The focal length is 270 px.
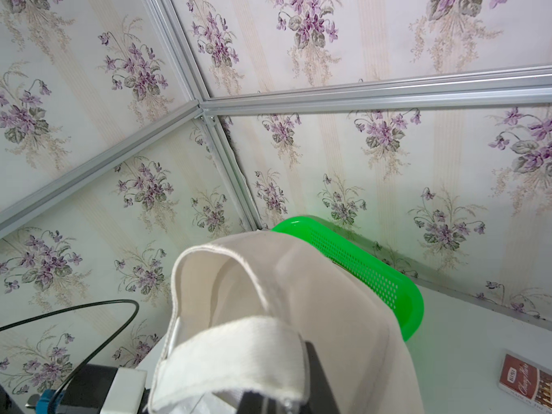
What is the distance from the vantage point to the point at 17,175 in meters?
0.475

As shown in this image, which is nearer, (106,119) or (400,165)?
(400,165)

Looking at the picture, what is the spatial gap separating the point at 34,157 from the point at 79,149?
6.9cm

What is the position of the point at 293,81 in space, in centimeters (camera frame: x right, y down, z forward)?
(3.6, -22.7, 52.4)

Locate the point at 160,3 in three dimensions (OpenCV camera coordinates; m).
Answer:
(-0.239, -0.393, 0.561)

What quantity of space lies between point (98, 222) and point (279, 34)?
0.506 metres

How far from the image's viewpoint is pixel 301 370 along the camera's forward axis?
77 mm

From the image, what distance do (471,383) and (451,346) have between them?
56 mm

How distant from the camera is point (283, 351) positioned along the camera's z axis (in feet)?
0.264

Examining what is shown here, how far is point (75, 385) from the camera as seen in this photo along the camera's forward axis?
259mm

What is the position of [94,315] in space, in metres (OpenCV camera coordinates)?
(-0.394, 0.219, 0.608)

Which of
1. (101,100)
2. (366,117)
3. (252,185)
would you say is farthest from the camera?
(252,185)

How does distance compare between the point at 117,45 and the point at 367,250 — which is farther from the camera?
the point at 367,250

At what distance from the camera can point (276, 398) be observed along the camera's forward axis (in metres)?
0.072

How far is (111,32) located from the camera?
0.533 m

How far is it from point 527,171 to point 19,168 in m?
0.800

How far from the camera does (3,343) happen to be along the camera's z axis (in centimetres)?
50.3

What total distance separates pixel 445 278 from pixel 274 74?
520mm

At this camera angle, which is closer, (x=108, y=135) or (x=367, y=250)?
(x=108, y=135)

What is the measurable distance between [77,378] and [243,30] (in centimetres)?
55.0

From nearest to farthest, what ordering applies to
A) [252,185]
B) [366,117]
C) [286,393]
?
[286,393]
[366,117]
[252,185]

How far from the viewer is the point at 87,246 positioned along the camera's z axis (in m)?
0.577

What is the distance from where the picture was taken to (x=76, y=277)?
0.570 m
